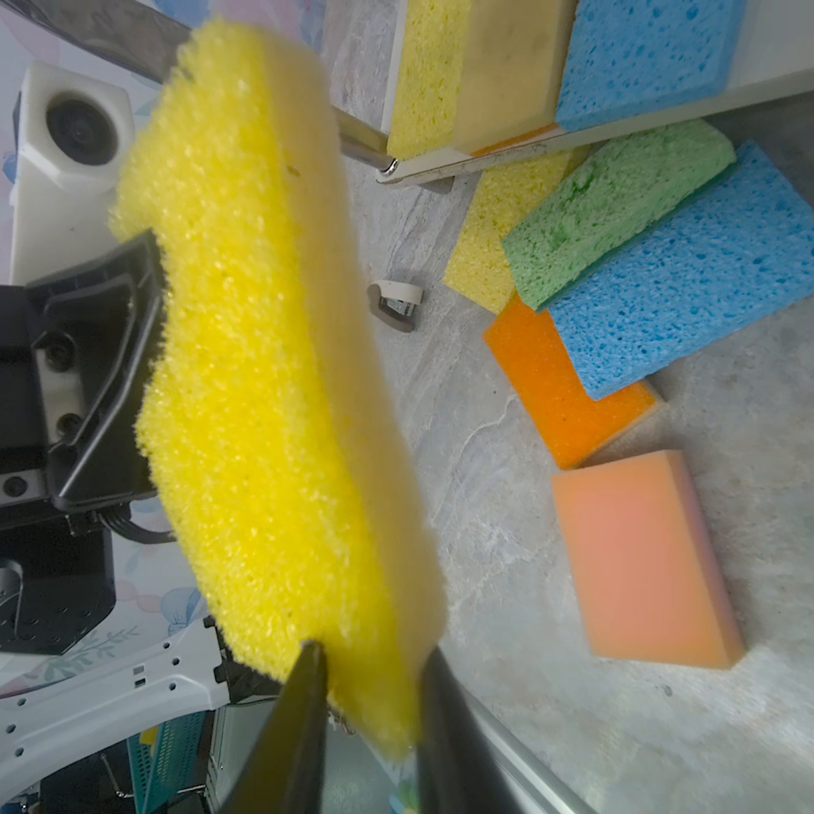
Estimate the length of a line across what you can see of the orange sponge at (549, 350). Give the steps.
True size ~ 11.7 cm
Opposite edges: (511, 298), (615, 439)
Apparent size = sqrt((615 - 511)**2 + (439 - 298)**2) = 175 px
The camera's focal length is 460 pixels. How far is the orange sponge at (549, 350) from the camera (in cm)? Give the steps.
Distance from the camera = focal length * true size / apparent size = 460 * 11.7 / 175 = 30.8 cm
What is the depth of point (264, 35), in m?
0.079
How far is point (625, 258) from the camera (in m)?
0.262
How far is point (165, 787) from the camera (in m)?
0.960
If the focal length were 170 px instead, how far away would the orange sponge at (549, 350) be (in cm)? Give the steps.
Distance from the camera = focal length * true size / apparent size = 170 * 11.7 / 175 = 11.4 cm
